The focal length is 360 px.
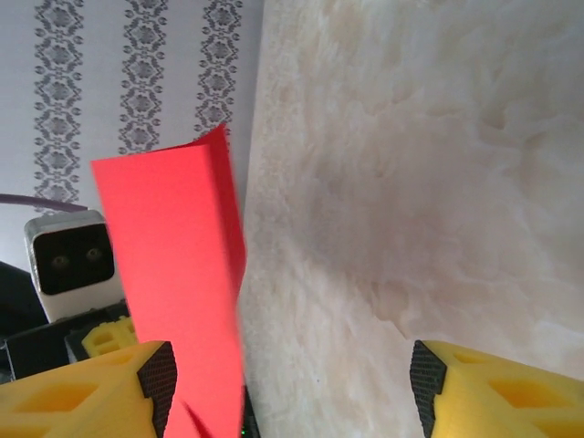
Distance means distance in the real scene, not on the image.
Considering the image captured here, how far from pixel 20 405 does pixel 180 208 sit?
6.4 cm

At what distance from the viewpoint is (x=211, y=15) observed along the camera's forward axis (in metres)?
0.665

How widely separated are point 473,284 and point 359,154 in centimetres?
12.9

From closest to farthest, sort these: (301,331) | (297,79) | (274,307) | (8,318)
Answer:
(8,318), (301,331), (297,79), (274,307)

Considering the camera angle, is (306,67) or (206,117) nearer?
(306,67)

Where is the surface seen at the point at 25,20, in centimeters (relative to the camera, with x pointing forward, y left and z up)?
(58.9, 44.2, 33.5)

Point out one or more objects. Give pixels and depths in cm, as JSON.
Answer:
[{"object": "paper", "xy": [174, 273], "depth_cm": 12.5}]

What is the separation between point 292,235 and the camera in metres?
0.387

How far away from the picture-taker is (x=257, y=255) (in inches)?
21.65

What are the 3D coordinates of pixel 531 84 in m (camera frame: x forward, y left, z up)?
(0.127, -0.085, 0.049)

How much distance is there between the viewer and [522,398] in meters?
0.071

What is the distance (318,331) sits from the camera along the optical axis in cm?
30.2

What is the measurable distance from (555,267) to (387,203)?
10.5 centimetres

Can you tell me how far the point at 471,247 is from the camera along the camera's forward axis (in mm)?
149

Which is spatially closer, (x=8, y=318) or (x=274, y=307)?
(x=8, y=318)

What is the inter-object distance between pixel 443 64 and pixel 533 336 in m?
0.126

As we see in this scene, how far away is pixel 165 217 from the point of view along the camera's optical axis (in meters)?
0.120

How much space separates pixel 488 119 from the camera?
0.472ft
